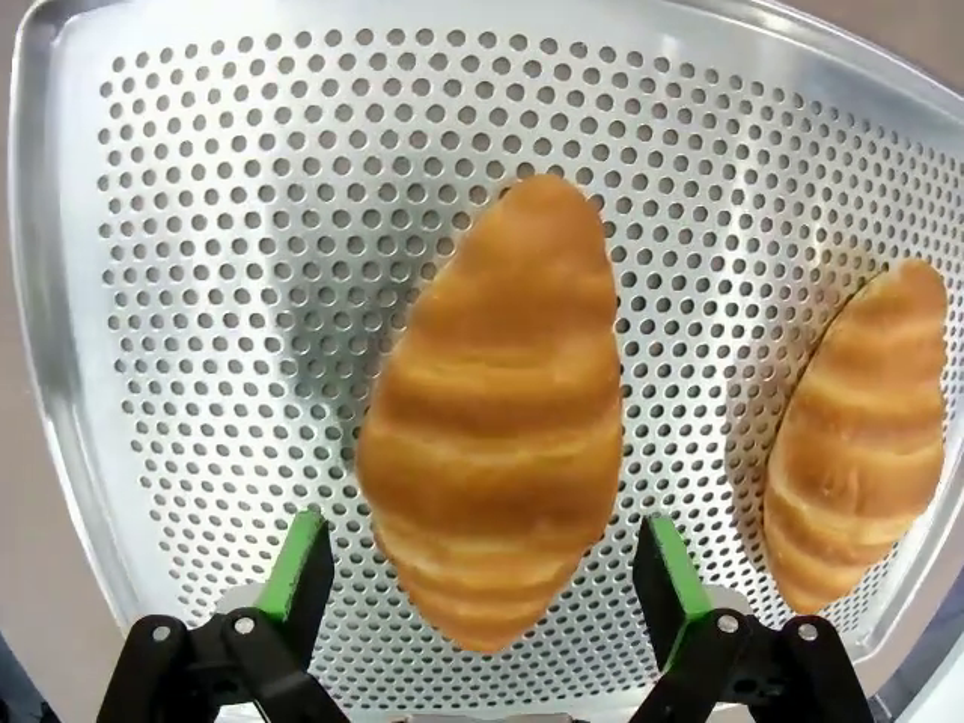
Horizontal move in the image needed to bring the baking tray at (246, 179) to the bread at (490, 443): right.
The vertical direction in the picture that takes the bread to the baking tray at (246, 179) is up.
